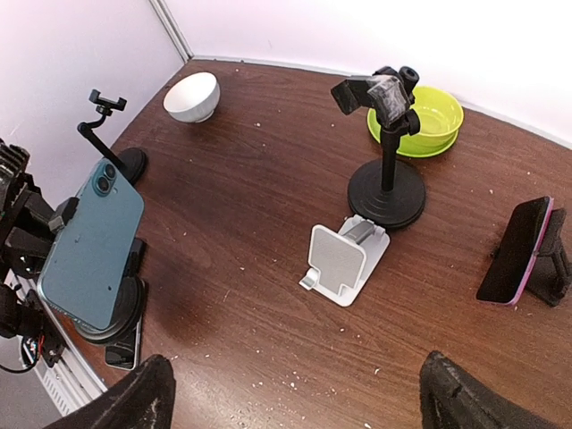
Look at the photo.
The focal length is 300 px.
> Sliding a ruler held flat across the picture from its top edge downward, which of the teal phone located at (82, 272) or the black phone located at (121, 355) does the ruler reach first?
the teal phone
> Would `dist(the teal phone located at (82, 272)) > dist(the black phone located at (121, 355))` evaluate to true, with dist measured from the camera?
no
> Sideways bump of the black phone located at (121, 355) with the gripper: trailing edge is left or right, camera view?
right
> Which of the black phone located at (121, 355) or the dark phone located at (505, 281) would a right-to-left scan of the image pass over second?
the black phone
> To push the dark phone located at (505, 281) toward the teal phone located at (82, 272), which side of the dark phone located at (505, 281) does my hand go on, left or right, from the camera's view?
right
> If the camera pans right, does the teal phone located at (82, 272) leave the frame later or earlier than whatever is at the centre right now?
earlier
